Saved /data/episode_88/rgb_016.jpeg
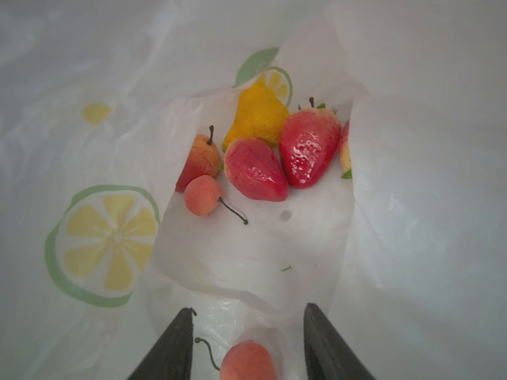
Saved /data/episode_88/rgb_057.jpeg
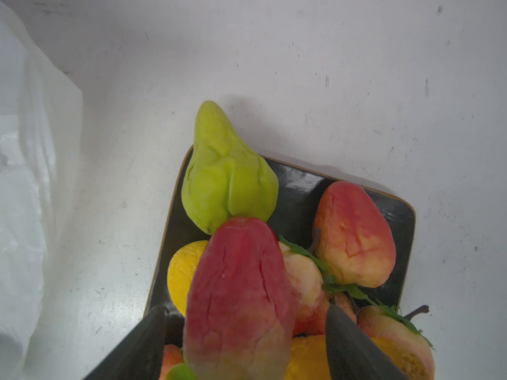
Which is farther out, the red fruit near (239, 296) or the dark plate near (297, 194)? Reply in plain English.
Between the red fruit near (239, 296) and the dark plate near (297, 194), the one lying at greater depth is the dark plate.
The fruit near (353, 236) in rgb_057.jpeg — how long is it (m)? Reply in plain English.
The longest visible dimension of the fruit near (353, 236) in rgb_057.jpeg is 0.068 m.
